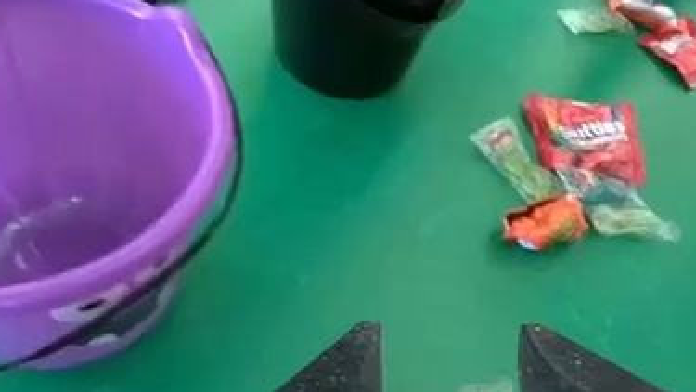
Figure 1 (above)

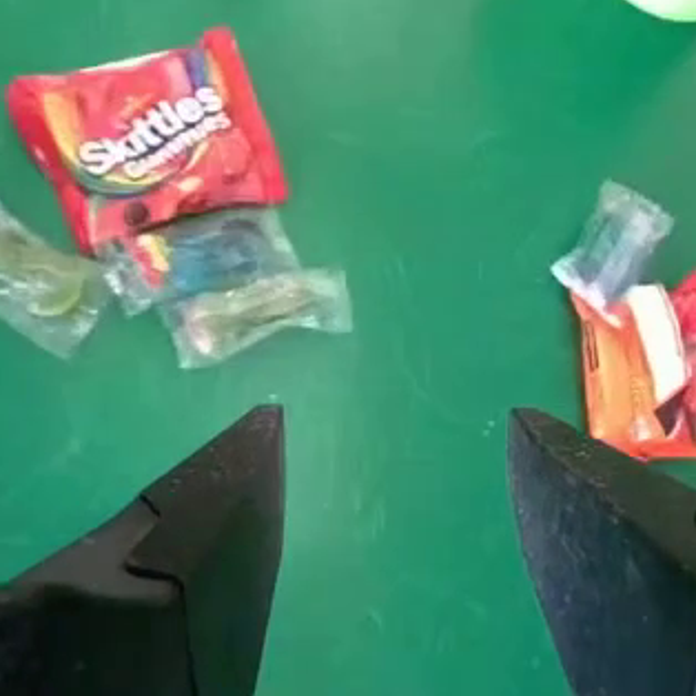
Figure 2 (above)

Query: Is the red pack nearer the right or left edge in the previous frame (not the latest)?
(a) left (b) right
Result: b
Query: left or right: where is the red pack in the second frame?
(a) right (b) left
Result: b
